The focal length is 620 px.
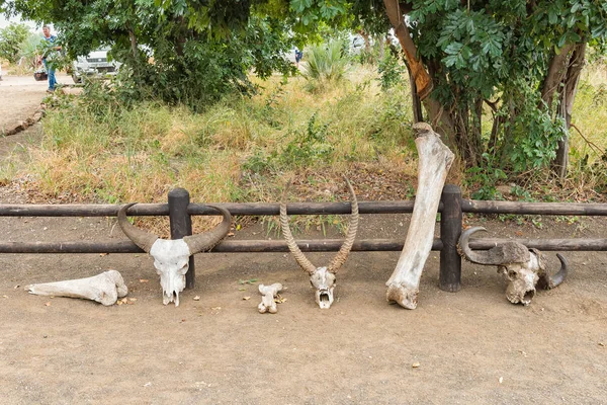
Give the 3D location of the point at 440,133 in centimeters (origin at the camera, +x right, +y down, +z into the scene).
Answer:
(153, -77, 689)

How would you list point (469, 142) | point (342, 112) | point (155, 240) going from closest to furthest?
point (155, 240), point (469, 142), point (342, 112)

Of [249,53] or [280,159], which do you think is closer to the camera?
[280,159]

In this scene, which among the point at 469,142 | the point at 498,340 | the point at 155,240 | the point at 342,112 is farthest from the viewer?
the point at 342,112

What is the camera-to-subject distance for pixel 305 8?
4.43 metres

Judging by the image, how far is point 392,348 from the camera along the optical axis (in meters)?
4.09

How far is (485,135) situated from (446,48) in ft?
11.5

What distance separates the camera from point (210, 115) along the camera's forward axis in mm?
9477

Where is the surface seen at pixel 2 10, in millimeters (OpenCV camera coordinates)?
(-4901, -3122, 10055)

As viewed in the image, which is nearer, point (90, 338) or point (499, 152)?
point (90, 338)

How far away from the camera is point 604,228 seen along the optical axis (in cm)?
656

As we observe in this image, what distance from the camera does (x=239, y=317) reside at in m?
4.68

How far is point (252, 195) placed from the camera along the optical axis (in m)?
7.16

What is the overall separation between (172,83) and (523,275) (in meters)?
7.34

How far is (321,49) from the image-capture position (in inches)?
522

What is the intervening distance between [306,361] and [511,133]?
4143 millimetres

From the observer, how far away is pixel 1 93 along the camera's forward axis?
15.0 metres

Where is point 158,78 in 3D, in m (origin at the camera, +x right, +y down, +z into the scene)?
(-2.41, -2.06, 10.26)

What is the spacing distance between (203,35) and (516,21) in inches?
239

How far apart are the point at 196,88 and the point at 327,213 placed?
237 inches

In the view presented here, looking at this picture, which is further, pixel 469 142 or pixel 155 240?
pixel 469 142

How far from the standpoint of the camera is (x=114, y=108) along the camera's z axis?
31.7 ft

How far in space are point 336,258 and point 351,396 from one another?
1.43 m
